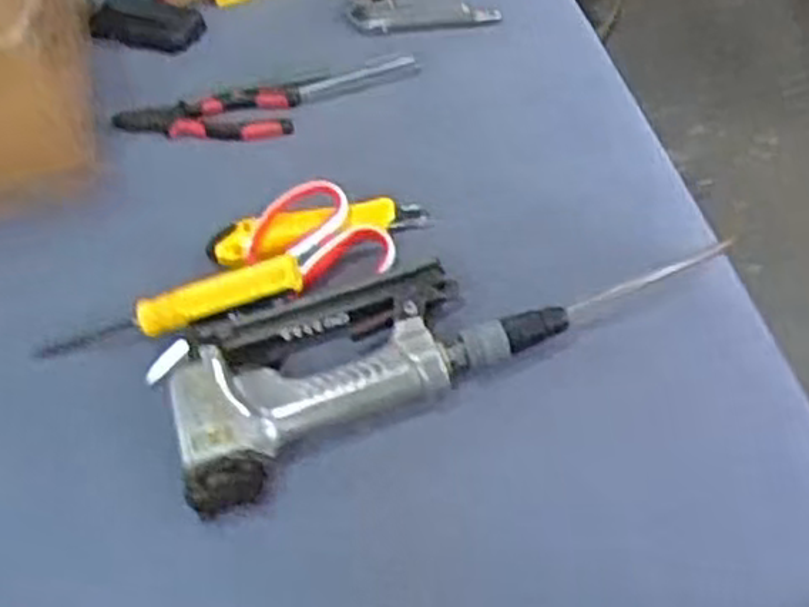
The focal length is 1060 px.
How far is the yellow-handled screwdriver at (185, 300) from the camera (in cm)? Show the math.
Opposite edges: (35, 356), (300, 269)
Actual span across the line of sight ≈ 19.2 cm
Span in pixels = √((300 − 35)² + (356 − 269)²) = 279 px
Depth = focal length × actual span ÷ span in pixels = 1060 × 19.2 ÷ 279 = 72.9 cm
